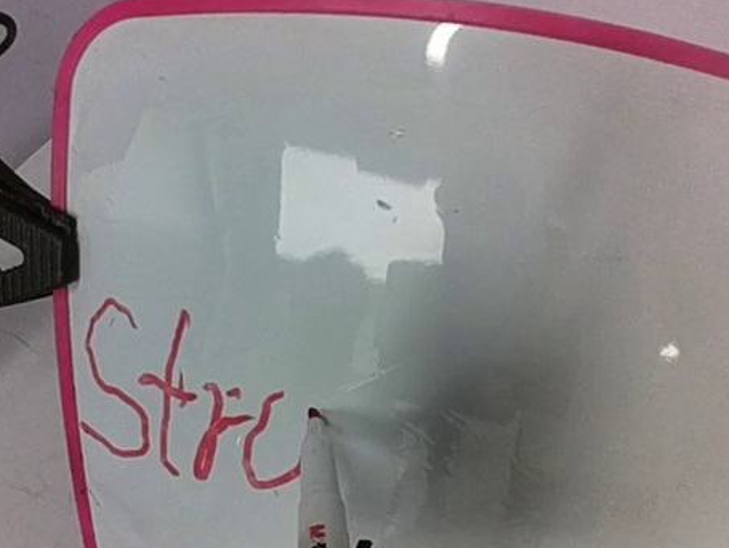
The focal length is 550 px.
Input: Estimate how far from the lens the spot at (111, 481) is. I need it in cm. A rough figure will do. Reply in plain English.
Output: 17 cm.
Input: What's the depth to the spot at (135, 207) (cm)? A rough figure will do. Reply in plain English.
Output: 14 cm.
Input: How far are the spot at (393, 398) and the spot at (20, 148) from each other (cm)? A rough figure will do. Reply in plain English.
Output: ~62 cm
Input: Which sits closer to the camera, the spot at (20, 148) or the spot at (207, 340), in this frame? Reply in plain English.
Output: The spot at (207, 340), by the look of it.
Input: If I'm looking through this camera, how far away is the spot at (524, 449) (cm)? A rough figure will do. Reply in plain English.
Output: It's roughly 14 cm from the lens.
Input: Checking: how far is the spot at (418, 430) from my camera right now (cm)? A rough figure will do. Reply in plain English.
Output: It's about 14 cm away.
